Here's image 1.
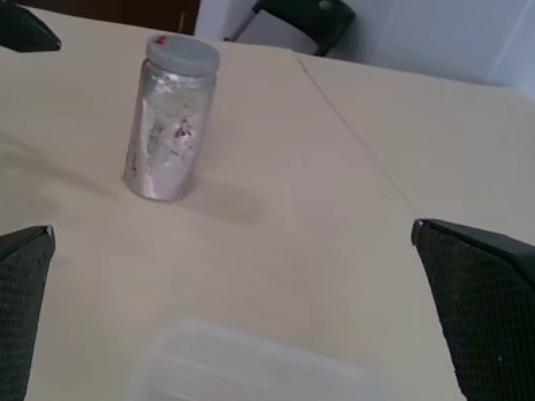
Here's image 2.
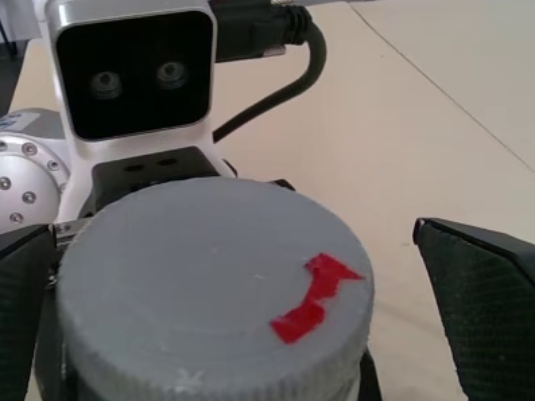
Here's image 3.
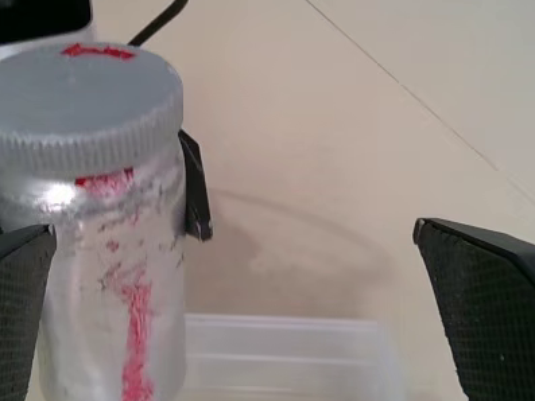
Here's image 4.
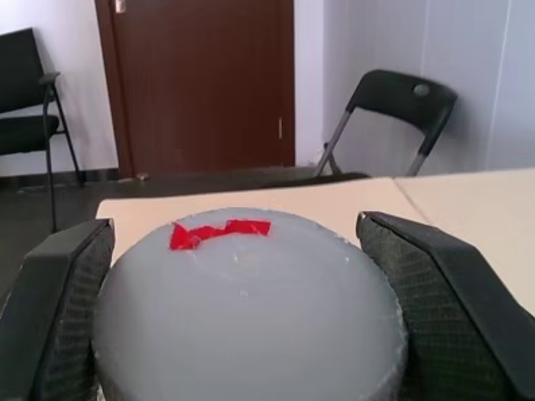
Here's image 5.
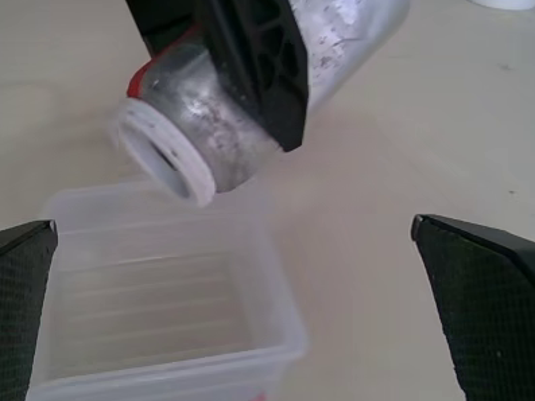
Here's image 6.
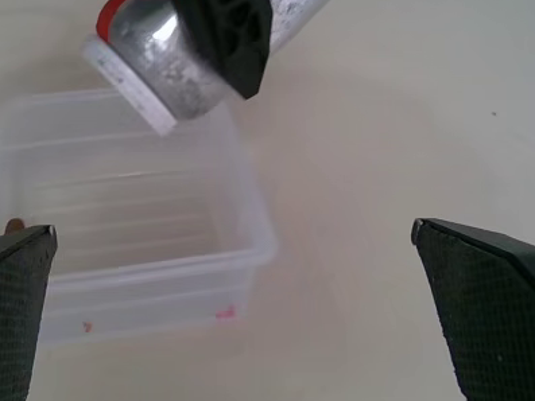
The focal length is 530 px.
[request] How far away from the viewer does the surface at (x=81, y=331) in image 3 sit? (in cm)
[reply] 13.0 cm
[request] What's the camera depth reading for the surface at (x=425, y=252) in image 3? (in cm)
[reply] 10.7 cm
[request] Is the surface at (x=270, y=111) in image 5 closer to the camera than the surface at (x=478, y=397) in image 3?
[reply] no
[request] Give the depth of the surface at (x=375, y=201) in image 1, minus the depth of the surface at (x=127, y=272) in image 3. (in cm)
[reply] 34.8 cm
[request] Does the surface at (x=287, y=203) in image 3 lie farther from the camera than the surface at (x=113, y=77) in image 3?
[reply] yes
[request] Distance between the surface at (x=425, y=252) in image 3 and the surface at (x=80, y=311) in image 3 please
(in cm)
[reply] 8.0 cm
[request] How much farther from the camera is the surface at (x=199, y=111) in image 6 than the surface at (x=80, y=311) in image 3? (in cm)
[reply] 4.2 cm
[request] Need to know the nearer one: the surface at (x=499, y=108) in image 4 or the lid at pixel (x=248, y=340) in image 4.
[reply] the lid at pixel (x=248, y=340) in image 4
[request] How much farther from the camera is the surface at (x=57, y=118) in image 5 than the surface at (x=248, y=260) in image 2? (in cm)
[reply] 26.2 cm
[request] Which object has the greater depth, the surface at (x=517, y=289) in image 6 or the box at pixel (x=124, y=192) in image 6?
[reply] the box at pixel (x=124, y=192) in image 6
